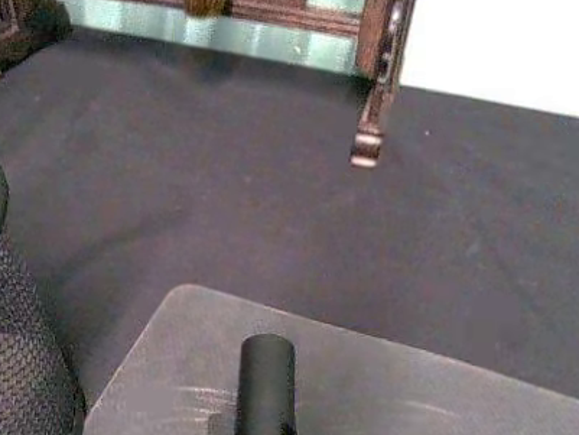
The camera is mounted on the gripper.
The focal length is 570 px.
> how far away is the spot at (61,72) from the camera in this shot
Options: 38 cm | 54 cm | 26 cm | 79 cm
38 cm
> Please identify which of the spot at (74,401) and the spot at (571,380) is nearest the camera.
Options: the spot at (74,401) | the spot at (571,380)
the spot at (74,401)
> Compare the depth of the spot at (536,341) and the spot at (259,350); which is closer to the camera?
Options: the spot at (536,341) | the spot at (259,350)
the spot at (259,350)
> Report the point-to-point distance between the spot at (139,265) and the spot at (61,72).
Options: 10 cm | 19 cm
19 cm
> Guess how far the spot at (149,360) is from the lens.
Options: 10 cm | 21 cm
21 cm
